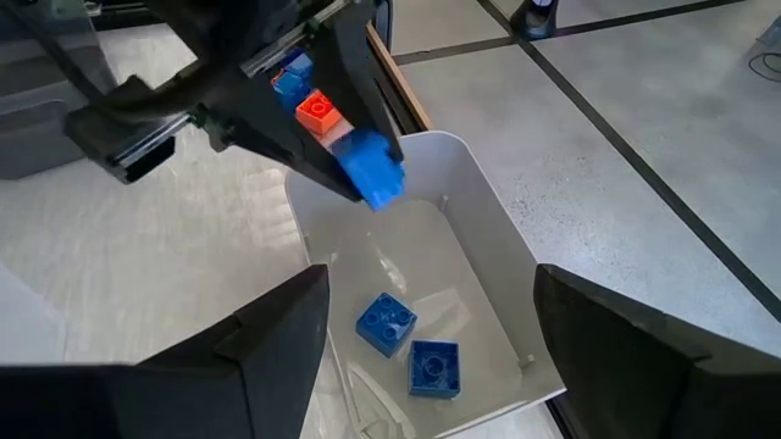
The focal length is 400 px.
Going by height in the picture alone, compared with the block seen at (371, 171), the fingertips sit lower.
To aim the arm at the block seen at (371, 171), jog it 0.020 m left and 0.010 m up.
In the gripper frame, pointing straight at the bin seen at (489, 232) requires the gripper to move down.
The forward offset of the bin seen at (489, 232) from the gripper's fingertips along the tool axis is 0.172 m.
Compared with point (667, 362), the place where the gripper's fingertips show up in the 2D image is higher.
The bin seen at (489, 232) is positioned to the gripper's right.
